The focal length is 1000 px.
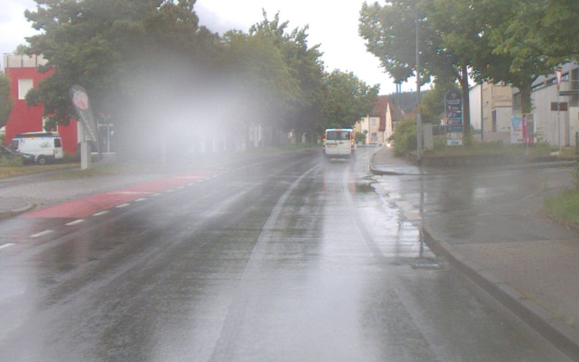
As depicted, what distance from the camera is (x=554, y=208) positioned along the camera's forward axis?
53.9 ft

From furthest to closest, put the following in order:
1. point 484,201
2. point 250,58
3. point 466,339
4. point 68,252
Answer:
point 250,58 → point 68,252 → point 484,201 → point 466,339

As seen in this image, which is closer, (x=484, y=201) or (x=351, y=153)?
(x=484, y=201)

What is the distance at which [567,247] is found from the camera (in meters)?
12.7

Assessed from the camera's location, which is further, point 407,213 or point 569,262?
point 407,213

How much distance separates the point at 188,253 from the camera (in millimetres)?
41884

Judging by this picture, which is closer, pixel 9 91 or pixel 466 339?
pixel 466 339

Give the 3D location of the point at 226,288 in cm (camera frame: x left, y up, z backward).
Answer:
(64, -103, -1024)

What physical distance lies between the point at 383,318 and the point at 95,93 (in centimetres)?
3374

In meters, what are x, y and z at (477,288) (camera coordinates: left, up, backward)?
(-1.95, -1.05, -10.39)

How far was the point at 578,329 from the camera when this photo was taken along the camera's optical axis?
24.4ft

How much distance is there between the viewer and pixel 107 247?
4107 cm

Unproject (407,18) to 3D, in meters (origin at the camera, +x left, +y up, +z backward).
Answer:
(-4.99, 6.55, -42.16)

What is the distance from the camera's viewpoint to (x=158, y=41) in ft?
141

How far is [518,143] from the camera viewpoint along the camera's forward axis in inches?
1641

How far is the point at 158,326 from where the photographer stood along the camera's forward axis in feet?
27.3

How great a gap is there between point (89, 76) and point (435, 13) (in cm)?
1403

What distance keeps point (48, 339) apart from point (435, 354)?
2.92m

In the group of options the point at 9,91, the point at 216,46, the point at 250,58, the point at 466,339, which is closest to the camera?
the point at 466,339

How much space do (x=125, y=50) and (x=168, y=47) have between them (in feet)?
6.99

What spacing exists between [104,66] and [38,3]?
5.60 metres

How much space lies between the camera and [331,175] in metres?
57.3

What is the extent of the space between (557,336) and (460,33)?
31539mm
